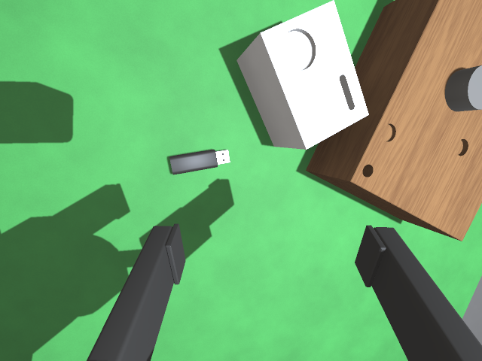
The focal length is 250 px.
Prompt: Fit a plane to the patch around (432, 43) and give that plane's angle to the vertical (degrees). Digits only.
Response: 90

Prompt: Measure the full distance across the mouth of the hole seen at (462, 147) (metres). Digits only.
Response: 0.015

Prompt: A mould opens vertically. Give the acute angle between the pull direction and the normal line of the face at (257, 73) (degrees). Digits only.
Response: 90

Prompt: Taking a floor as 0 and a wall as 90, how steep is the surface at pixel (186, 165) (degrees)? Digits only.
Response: 1

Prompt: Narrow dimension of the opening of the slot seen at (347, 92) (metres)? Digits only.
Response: 0.006

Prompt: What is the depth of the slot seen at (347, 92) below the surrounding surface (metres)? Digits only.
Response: 0.007

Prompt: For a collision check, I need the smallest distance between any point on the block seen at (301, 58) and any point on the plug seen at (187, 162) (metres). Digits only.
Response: 0.043

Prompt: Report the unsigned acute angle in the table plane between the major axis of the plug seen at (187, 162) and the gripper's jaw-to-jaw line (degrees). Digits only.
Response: 8

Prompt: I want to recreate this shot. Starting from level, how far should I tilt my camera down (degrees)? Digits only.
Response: 71

